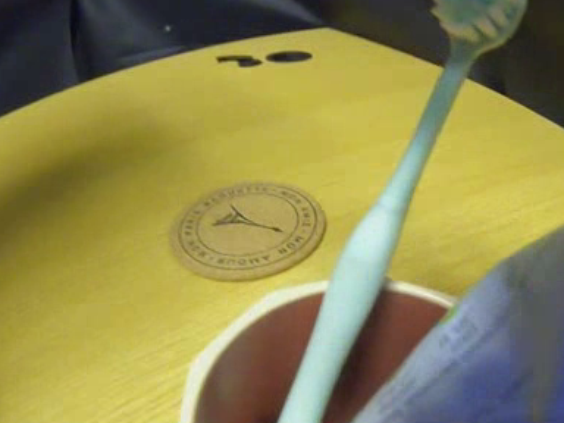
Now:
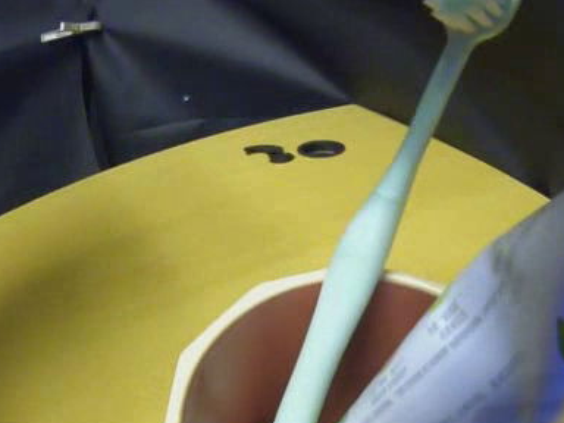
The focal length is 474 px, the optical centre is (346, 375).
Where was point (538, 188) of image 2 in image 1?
[496, 89]
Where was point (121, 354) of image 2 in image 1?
[83, 213]
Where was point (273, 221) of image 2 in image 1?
[243, 118]
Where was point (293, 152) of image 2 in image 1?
[261, 59]
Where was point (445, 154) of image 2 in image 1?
[412, 65]
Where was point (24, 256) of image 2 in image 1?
[6, 157]
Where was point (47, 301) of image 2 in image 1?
[24, 185]
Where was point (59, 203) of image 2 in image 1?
[43, 115]
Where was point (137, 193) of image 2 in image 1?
[115, 100]
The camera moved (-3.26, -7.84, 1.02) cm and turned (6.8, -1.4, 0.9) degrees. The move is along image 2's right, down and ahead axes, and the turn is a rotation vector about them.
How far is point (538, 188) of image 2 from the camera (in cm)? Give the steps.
Match in image 1: (496, 89)
Lens distortion: too large to triangulate
Depth by eye ≈ 41.2 cm
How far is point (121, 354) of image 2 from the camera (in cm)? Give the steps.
Match in image 1: (83, 213)
Lens distortion: too large to triangulate
Depth by eye ≈ 29.4 cm
